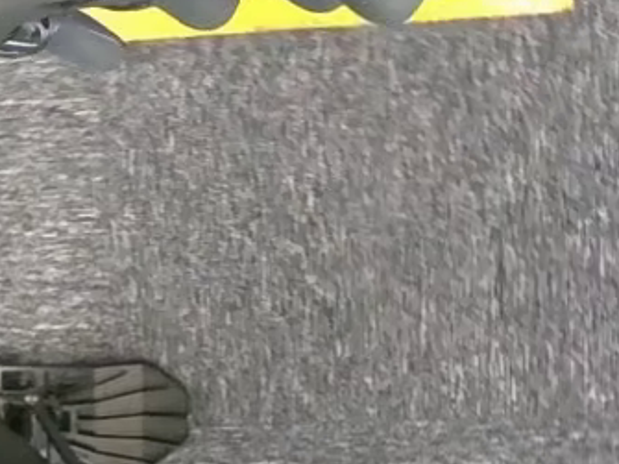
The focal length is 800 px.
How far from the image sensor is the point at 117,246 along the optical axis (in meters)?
0.49

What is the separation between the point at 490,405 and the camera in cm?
51.9

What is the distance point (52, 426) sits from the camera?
48.7cm

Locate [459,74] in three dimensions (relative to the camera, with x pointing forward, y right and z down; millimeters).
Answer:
(474, 86, -92)

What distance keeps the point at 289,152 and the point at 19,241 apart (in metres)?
0.18

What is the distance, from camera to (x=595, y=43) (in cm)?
47.2

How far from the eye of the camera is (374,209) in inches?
19.33

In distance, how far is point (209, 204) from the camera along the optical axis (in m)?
0.49

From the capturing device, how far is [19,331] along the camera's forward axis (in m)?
0.51

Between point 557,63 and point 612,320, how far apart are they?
160mm

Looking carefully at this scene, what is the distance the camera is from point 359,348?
1.673 ft

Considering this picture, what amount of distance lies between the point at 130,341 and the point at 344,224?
15.6 cm

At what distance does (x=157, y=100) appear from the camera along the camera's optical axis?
18.70 inches

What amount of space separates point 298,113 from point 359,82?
4.0cm

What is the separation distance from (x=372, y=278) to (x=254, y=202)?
0.09 metres

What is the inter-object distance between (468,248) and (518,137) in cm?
7.2

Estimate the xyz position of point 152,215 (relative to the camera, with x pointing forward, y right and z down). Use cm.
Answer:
(49.0, -9.9, -1.0)

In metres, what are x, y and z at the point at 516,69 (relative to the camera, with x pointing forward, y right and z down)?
(0.474, 0.119, -0.095)
